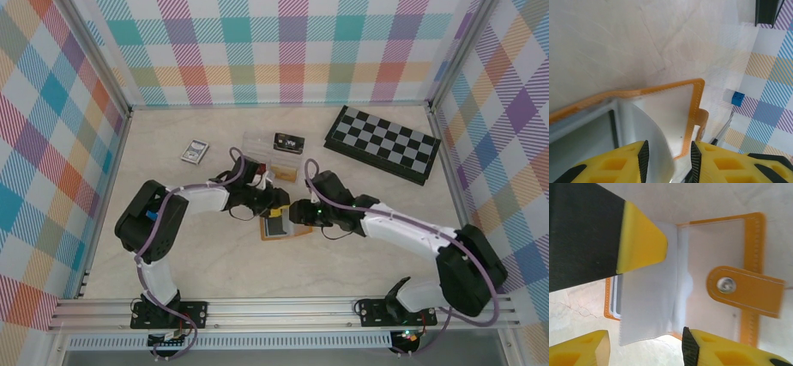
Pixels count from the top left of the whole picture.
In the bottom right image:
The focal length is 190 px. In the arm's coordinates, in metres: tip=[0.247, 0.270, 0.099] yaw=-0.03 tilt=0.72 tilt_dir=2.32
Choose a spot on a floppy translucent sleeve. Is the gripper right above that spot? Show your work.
Floppy translucent sleeve: pixel (646, 295)
Spot straight below the gripper: (699, 308)
Gap right in the image ≈ -0.029 m
Gap up in the image ≈ 0.014 m
Image right, in the arm's axes = (cos(yaw), sin(yaw)) = (cos(-0.03), sin(-0.03)) = (1.000, -0.030)
Image up, in the arm's axes = (-sin(yaw), cos(yaw)) = (0.030, 1.000)
Move = gap right × image right + gap up × image up = -0.029 × (1.000, -0.030) + 0.014 × (0.030, 1.000) = (-0.029, 0.015) m
Target = tip + move = (0.247, 0.270) + (-0.029, 0.015) = (0.218, 0.285) m
Length of the move = √((-0.029)² + 0.015²) = 0.033 m
Lined up (within 0.02 m)? 0.033 ≥ 0.02, so no
